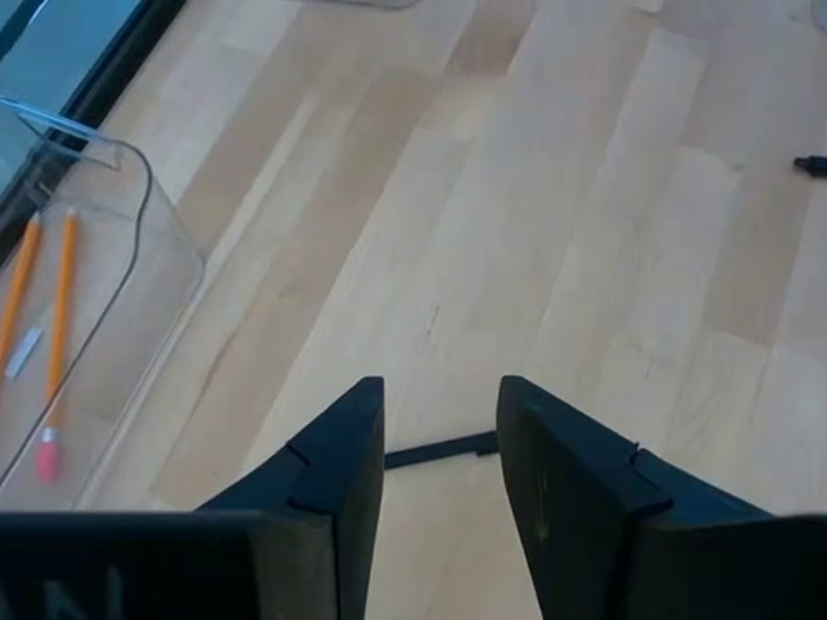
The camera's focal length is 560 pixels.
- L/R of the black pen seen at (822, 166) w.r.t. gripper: Right
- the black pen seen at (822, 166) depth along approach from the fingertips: 0.31 metres
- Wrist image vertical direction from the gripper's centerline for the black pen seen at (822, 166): Up
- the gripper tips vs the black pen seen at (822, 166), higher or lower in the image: Lower
